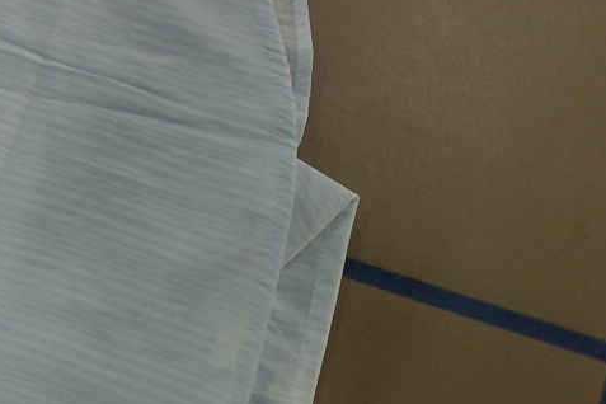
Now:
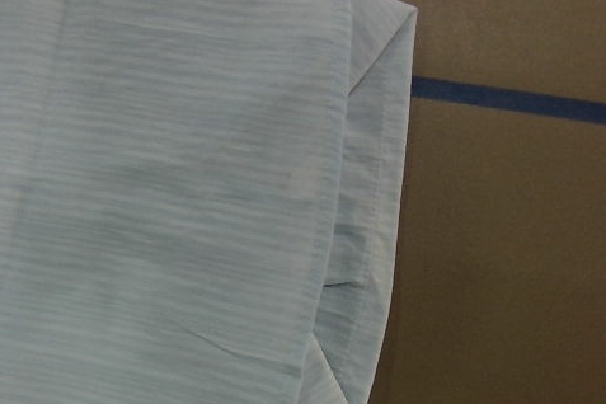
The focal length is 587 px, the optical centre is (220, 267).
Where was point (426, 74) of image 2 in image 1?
[360, 258]
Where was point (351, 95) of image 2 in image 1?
[285, 269]
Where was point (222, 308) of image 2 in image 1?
out of view
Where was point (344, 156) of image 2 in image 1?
[269, 329]
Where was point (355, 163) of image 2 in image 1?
[278, 337]
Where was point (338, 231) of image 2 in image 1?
[254, 402]
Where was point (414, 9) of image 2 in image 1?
[356, 197]
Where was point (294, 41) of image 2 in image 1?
[236, 208]
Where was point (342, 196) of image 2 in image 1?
[262, 367]
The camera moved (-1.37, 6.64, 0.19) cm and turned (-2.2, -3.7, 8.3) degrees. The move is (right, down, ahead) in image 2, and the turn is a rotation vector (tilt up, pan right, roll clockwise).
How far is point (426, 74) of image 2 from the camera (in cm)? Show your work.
In image 1: (360, 258)
Lens distortion: small
Corrected for the turn = (360, 258) rotated by (2.2, 3.7, -8.3) degrees = (396, 212)
Parallax in y = 212 - 74 = 138 px
Pixels from centre = 212 - 267 = -55 px
Depth = (focal length · move down - pixels from centre · move ahead) / parallax = (587 · 6.64 - (-55) · 0.19) / 138 = (3897.68 - (-10.45)) / 138 = 3908.13 / 138 = 28.3 cm
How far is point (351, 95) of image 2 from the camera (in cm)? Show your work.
In image 1: (285, 269)
Lens distortion: small
Corrected for the turn = (285, 269) rotated by (2.2, 3.7, -8.3) degrees = (322, 234)
Parallax in y = 234 - 95 = 139 px
Pixels from centre = 234 - 267 = -33 px
Depth = (focal length · move down - pixels from centre · move ahead) / parallax = (587 · 6.64 - (-33) · 0.19) / 139 = (3897.68 - (-6.27)) / 139 = 3903.95 / 139 = 28.1 cm
